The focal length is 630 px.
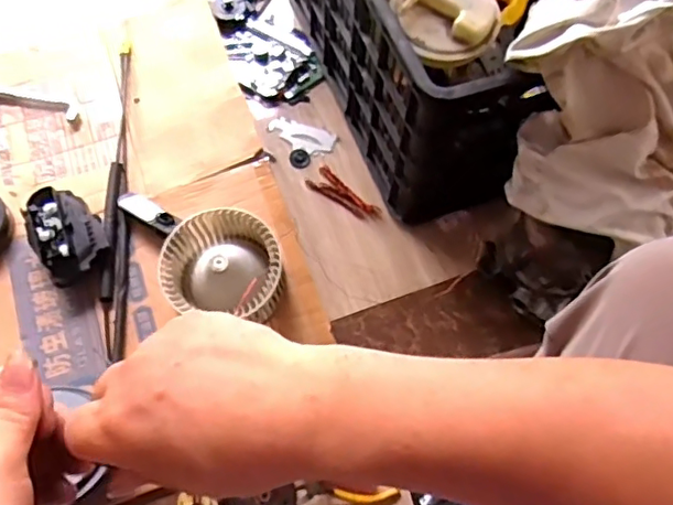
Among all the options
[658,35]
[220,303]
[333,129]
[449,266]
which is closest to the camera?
[658,35]

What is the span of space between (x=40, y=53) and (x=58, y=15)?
8.1 centimetres

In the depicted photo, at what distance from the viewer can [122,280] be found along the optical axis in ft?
2.624

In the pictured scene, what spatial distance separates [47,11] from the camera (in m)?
1.014

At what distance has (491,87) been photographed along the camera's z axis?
616mm

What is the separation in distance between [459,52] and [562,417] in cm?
50.8

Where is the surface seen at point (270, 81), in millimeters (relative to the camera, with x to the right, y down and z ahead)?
(-99, -257, 941)

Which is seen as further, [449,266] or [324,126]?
[324,126]

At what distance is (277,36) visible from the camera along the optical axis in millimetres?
974

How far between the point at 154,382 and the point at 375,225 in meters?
0.626

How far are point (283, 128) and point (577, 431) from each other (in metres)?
0.746

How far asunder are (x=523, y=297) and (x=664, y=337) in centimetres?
45.5

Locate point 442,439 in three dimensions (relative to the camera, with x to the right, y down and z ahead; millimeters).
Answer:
(42, 74, 250)

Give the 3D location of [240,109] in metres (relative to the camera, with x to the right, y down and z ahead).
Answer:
(-0.135, -0.201, 0.883)

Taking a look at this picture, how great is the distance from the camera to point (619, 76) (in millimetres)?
609

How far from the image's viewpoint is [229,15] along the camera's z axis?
988mm

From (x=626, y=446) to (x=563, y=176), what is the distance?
446 millimetres

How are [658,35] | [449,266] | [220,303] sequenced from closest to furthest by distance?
[658,35], [220,303], [449,266]

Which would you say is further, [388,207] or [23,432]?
[388,207]

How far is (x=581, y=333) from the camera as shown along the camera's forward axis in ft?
1.219

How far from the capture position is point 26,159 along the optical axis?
889 millimetres

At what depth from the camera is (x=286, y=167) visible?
2.935 feet
